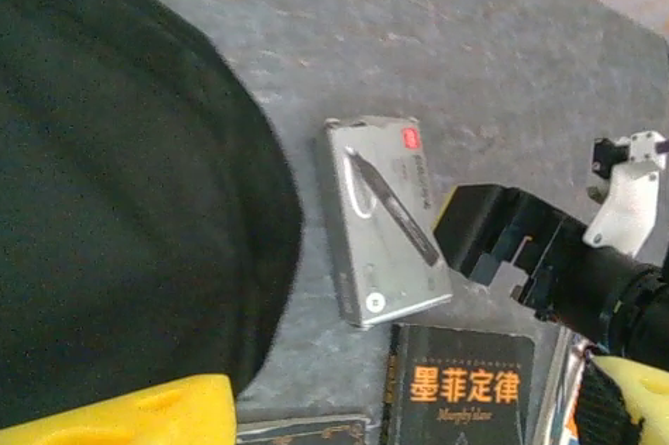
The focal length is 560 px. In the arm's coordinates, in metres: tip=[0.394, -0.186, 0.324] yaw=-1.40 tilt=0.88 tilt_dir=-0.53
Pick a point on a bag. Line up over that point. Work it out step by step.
Bag: at (97, 196)
Where the gripper would land: (127, 322)
Offset right in the picture ~ -0.014 m
Offset up in the picture ~ 0.064 m
Picture right, in the arm's axes = (cos(yaw), sin(yaw)) = (cos(-1.40), sin(-1.40)) = (0.170, -0.985)
Picture up, in the arm's axes = (-sin(yaw), cos(yaw)) = (0.985, 0.170)
Move = offset right * picture right + offset up * picture up = -0.014 * (0.170, -0.985) + 0.064 * (0.985, 0.170) = (0.061, 0.025) m
Goal = tip + move = (0.394, -0.186) + (0.061, 0.025) = (0.455, -0.161) m
Length of the move = sqrt(0.061**2 + 0.025**2) = 0.066 m
Already lined up (within 0.02 m)? 0.066 >= 0.02, so no
